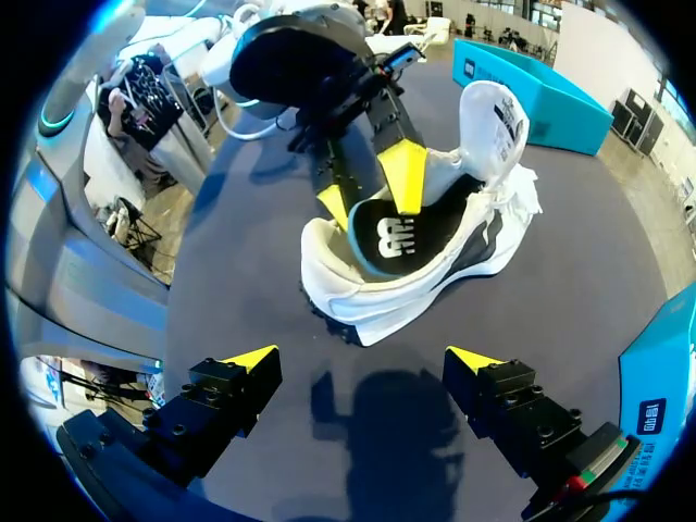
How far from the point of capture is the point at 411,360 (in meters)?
0.20

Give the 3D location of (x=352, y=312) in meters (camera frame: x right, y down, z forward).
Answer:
(-0.007, 0.030, 0.151)

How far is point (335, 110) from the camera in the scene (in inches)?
5.42

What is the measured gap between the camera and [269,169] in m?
0.34

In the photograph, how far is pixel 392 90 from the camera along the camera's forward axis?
12.0 cm

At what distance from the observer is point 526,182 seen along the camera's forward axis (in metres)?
0.20

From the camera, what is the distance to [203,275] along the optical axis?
267 millimetres

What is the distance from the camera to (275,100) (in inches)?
5.03

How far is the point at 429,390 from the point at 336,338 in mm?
102

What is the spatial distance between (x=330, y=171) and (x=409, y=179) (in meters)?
0.06

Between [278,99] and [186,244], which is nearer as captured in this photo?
[278,99]

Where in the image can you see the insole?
(390,234)

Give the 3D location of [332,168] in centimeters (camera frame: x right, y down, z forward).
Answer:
(-2.2, -7.0, 15.0)

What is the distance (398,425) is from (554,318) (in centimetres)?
20.5

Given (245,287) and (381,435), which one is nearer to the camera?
(381,435)

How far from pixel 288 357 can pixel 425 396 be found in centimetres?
13.9

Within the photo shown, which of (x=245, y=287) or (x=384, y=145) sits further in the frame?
(x=245, y=287)

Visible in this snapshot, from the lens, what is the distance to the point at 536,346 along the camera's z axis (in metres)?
0.18

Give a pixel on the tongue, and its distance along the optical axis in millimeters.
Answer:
(492,120), 118 millimeters
